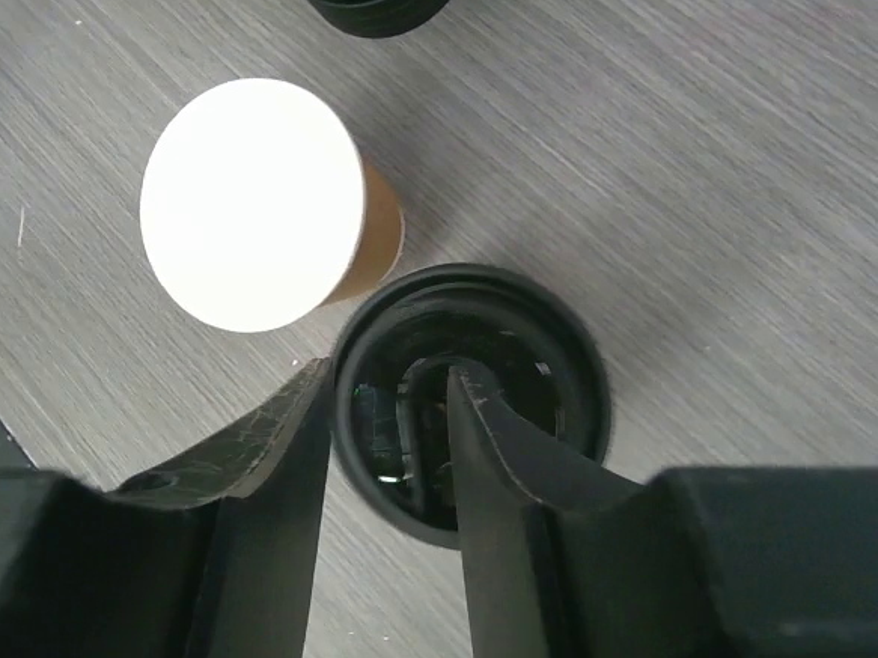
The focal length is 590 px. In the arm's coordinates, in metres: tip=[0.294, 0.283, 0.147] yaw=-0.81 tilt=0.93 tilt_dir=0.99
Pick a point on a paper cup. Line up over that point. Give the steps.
Paper cup: at (270, 223)
Going straight down, the gripper lands at: (414, 372)
Error right in the picture: about -0.056 m
Error up in the picture: about 0.049 m
Picture right, in the arm's axes = (cos(yaw), sin(yaw)) = (cos(-0.81), sin(-0.81)) = (0.689, -0.724)
Picture up, in the arm's axes = (-sin(yaw), cos(yaw)) = (0.724, 0.689)
Move = error right * picture right + error up * picture up = -0.056 * (0.689, -0.724) + 0.049 * (0.724, 0.689) = (-0.003, 0.074) m
New position = tip + move = (0.294, 0.283) + (-0.003, 0.074) = (0.291, 0.357) m
Length of the move = sqrt((-0.003)^2 + 0.074^2) = 0.074 m
Already lined up (within 0.02 m)? 0.074 >= 0.02, so no
